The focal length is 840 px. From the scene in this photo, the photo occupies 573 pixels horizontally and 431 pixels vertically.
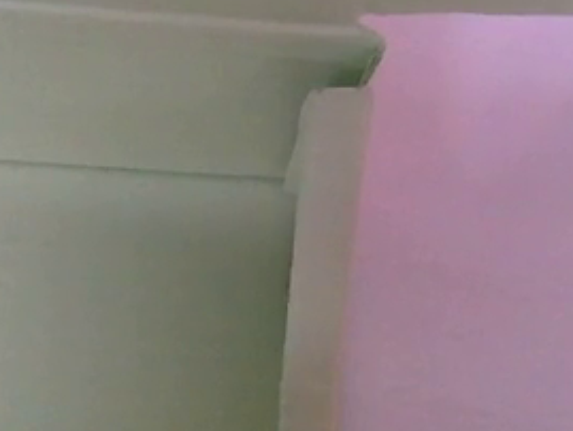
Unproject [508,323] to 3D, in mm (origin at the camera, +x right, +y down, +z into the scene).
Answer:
(34, 16, 129)

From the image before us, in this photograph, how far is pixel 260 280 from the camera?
0.12 meters

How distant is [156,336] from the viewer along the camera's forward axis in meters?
0.12

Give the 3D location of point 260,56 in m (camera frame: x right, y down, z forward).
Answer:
(-0.003, -0.017, 0.092)

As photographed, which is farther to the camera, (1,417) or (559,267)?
(559,267)

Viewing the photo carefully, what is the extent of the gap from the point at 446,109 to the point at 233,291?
1.87 inches

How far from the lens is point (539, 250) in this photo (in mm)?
134

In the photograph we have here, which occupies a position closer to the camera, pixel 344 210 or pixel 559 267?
pixel 344 210

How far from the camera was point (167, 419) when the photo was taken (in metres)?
0.11

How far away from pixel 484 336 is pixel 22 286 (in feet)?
0.22

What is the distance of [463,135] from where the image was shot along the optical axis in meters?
0.14

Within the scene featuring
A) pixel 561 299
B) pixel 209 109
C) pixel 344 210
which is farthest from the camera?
pixel 561 299

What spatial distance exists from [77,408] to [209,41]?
0.05 m

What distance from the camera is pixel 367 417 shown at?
0.12 m

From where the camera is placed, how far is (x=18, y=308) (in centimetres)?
11.4

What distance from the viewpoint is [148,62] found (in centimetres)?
9.3

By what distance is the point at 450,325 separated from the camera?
128mm

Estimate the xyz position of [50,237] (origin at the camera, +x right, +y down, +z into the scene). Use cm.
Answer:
(-3.3, 0.3, 11.7)

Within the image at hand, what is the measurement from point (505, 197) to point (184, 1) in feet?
0.23

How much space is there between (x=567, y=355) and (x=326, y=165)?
0.220 ft

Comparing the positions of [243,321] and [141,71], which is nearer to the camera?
[141,71]

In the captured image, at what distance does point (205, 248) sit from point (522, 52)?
0.07 metres

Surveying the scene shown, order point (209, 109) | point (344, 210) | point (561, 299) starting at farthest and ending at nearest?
point (561, 299)
point (209, 109)
point (344, 210)
